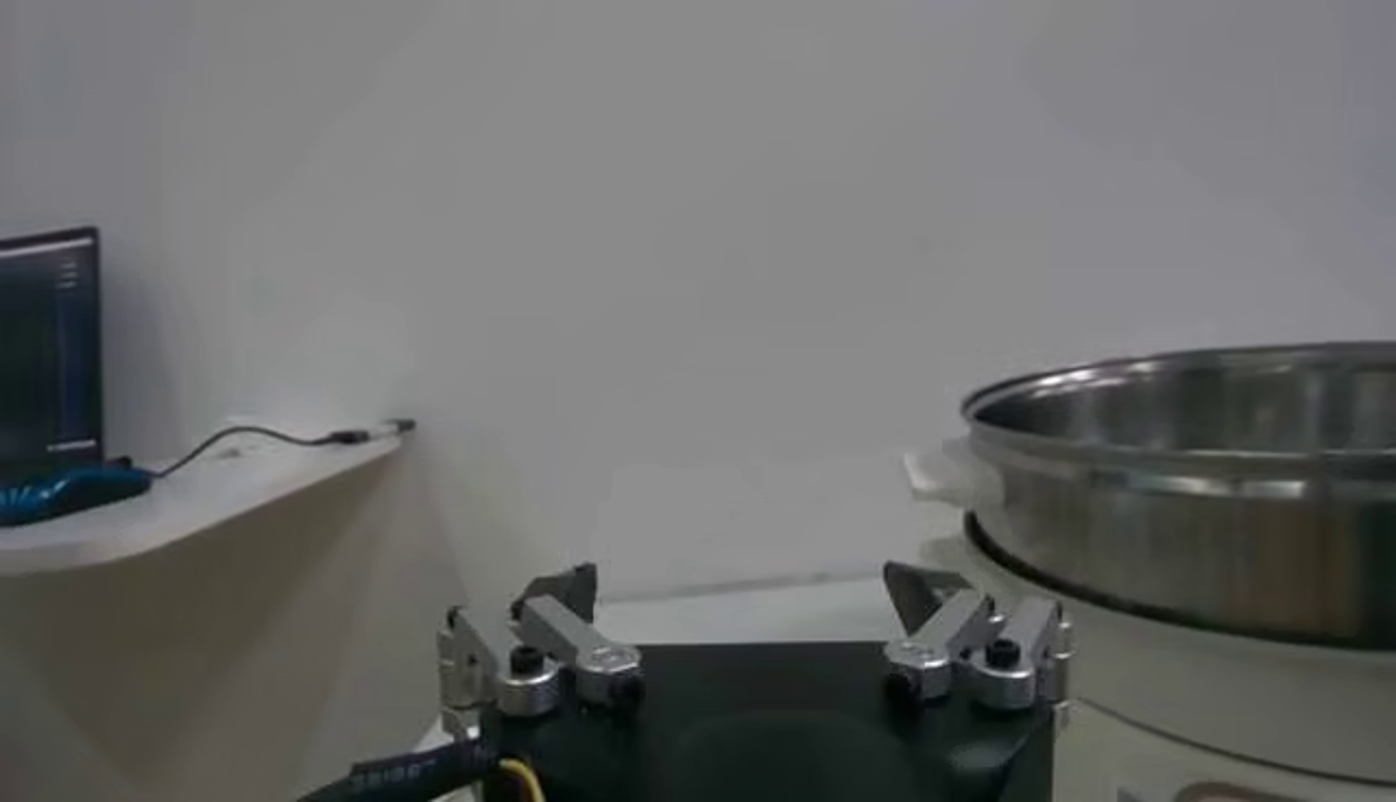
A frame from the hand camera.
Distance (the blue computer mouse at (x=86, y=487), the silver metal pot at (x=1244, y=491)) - 28 inches
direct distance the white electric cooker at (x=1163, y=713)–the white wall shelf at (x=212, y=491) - 25 inches
